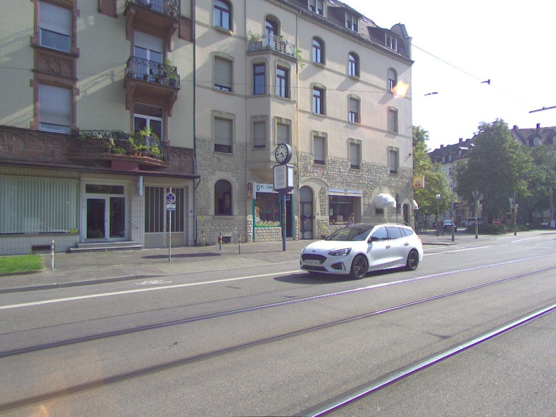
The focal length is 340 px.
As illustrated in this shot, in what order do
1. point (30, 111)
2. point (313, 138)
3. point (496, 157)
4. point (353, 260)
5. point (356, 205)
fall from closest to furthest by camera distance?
1. point (353, 260)
2. point (30, 111)
3. point (313, 138)
4. point (356, 205)
5. point (496, 157)

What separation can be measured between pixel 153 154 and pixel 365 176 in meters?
17.1

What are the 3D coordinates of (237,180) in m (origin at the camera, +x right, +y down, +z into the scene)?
(-2.39, -1.61, 20.36)

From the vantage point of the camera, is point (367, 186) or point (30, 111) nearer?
point (30, 111)

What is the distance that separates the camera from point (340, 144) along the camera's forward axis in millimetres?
25919

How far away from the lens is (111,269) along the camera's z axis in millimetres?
10322

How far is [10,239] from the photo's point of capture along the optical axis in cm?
1376

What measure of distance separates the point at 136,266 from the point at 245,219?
9772 mm

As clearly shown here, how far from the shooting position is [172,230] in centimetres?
1812

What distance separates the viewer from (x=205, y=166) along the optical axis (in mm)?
19111

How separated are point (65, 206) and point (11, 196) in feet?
6.28

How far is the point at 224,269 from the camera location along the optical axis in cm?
1126

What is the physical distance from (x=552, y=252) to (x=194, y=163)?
1690 cm

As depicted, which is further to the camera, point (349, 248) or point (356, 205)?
point (356, 205)

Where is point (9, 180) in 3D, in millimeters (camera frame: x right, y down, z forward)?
(-11018, -1087, 13826)

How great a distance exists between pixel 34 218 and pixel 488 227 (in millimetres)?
42218

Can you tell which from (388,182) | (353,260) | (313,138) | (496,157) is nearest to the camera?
(353,260)

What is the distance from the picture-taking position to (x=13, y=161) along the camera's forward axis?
13179 millimetres

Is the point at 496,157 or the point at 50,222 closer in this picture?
the point at 50,222

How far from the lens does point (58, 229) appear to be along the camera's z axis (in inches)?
584

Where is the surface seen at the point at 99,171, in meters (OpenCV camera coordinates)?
(-8.33, -1.65, 15.82)

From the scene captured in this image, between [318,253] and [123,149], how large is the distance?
458 inches

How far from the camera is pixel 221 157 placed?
64.7ft
